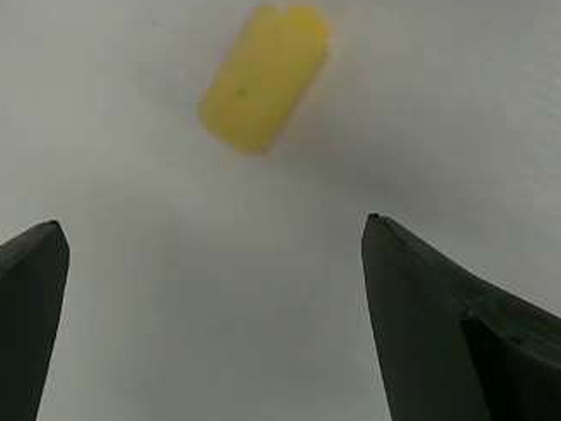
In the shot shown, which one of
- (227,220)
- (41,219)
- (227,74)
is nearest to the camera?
(227,74)

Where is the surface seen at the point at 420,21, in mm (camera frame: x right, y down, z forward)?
(38, -52, 184)

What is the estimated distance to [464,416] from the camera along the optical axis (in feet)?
0.291

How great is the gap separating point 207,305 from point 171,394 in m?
0.036

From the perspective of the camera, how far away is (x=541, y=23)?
17.4cm

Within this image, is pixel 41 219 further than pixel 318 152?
Yes

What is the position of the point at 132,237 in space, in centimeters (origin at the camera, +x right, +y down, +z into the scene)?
(-5.0, 0.9, 22.8)

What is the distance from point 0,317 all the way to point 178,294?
120 millimetres

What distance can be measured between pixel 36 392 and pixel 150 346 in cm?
10.6

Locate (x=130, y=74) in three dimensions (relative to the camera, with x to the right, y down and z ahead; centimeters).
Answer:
(-4.9, -4.5, 21.5)

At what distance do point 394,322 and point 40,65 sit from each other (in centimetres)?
16.1

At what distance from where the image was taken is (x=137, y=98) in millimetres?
217

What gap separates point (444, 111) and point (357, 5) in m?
0.038

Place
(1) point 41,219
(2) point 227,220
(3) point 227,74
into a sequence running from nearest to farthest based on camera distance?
(3) point 227,74, (2) point 227,220, (1) point 41,219

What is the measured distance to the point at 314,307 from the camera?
0.693ft

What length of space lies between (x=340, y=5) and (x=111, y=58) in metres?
0.078

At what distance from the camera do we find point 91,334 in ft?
0.792

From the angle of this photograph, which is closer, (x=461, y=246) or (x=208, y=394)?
(x=461, y=246)

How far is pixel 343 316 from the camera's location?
8.22 inches

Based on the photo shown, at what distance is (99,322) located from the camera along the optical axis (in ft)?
0.785

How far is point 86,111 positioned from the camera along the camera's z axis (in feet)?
0.734

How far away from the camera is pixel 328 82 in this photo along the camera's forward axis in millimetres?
195

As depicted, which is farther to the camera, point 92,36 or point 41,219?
point 41,219
